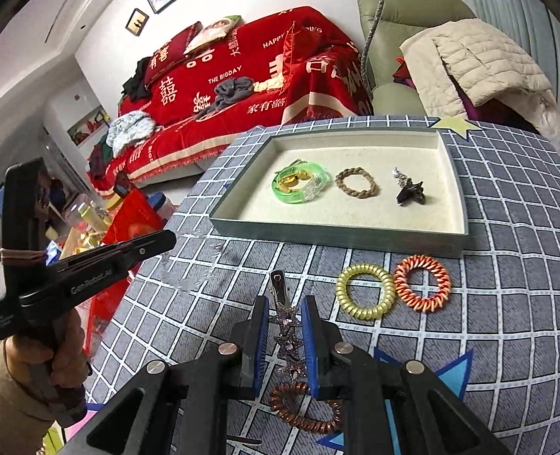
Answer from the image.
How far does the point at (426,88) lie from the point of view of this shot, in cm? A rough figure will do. 52
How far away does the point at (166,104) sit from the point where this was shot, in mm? 1802
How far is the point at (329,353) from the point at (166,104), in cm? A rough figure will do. 237
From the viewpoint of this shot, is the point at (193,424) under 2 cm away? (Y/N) N
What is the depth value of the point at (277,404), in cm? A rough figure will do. 14
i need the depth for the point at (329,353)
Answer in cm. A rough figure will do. 7
